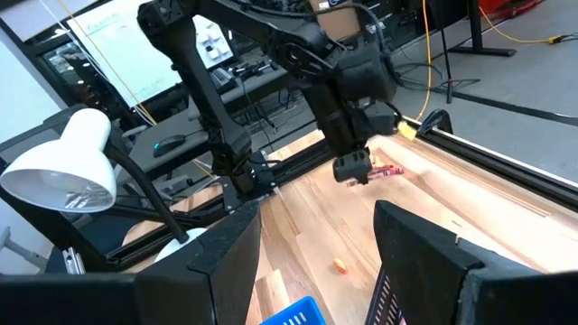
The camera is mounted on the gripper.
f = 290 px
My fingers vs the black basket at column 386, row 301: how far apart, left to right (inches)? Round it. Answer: Right: 4 inches.
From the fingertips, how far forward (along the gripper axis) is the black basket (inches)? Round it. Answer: About 6 inches.
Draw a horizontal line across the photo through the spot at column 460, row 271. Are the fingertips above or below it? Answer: Above.
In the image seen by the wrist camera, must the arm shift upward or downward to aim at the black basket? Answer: Down.
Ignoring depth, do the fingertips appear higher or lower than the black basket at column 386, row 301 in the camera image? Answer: Higher.
